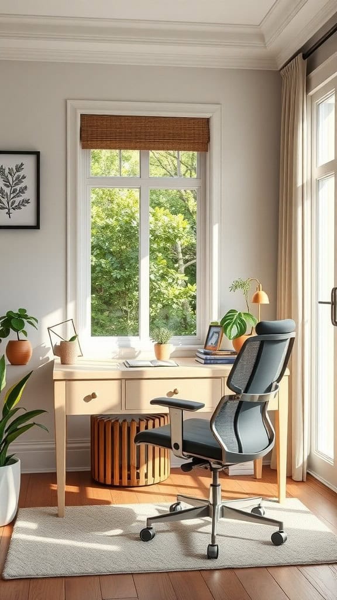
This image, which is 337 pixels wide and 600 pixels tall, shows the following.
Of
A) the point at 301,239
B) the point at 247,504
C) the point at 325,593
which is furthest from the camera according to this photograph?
the point at 301,239

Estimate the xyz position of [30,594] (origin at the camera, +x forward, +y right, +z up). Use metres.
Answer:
(2.47, -0.54, -1.15)

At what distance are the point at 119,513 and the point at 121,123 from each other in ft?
7.92

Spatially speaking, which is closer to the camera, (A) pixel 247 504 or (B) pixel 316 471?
(A) pixel 247 504

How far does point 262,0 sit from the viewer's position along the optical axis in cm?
356

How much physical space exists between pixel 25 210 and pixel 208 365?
153 centimetres

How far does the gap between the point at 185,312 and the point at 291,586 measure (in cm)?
212

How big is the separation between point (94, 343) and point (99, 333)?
9 cm

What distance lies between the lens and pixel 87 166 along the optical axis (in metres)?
4.20

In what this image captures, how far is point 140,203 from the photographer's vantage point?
4.25m

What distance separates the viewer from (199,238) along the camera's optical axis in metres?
4.34

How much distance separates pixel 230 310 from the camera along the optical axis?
4070mm

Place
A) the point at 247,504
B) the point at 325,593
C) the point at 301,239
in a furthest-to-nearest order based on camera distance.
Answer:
the point at 301,239
the point at 247,504
the point at 325,593

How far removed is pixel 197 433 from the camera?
2.96 m

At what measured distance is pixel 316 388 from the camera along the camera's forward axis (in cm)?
397

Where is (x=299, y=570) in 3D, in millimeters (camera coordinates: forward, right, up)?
(2658, 549, -1134)

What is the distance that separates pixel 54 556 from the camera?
2.78m

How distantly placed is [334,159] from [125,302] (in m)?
1.63

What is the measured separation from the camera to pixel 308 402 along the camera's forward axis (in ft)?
12.9

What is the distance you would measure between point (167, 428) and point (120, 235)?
5.27ft

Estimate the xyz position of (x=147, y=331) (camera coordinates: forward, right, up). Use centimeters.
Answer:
(427, -14, -21)

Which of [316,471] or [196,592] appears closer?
[196,592]
